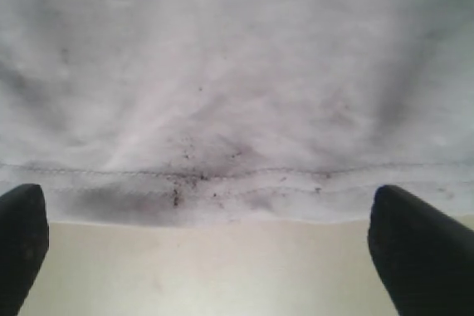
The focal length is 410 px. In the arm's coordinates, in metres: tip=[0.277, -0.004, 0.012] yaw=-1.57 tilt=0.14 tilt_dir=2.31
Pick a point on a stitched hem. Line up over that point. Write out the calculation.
Stitched hem: pixel (209, 179)
Going straight down, the gripper lands at: (212, 166)
Offset right in the image ≈ -0.001 m
Offset up in the image ≈ -0.005 m
Image right, in the arm's axes = (cos(yaw), sin(yaw)) = (cos(-1.57), sin(-1.57)) = (0.001, -1.000)
Image up, in the arm's axes = (-sin(yaw), cos(yaw)) = (1.000, 0.001)
Move = offset right * image right + offset up * image up = -0.001 * (0.001, -1.000) + (-0.005) * (1.000, 0.001) = (-0.005, 0.001) m
New position = tip + move = (0.277, -0.004) + (-0.005, 0.001) = (0.272, -0.003) m
Distance to move = sqrt((-0.005)^2 + 0.001^2) = 0.005 m
Lined up before the move (within 0.02 m)? 0.005 < 0.02, so yes
